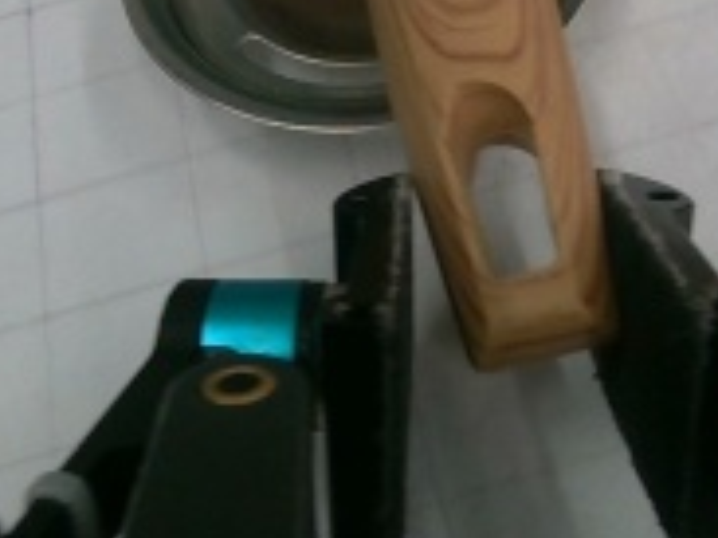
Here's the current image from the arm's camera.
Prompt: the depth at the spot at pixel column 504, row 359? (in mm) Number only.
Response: 84

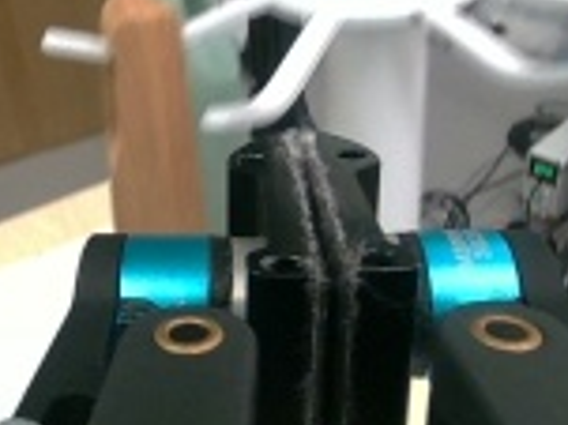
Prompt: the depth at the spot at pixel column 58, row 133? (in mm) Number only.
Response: 2160

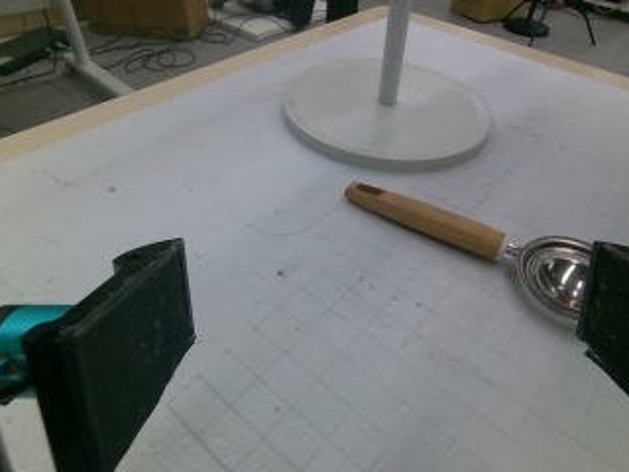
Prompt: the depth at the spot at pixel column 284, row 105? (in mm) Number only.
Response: 408

